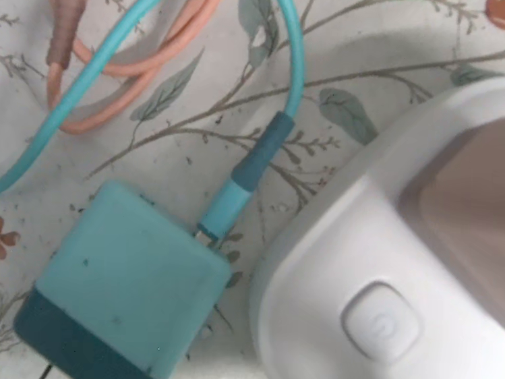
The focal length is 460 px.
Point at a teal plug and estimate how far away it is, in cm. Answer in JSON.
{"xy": [130, 288], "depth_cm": 11.3}
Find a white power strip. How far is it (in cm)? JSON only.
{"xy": [381, 349], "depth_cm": 10.5}
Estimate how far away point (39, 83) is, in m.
0.140
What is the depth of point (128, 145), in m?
0.139
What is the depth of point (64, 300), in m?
0.113
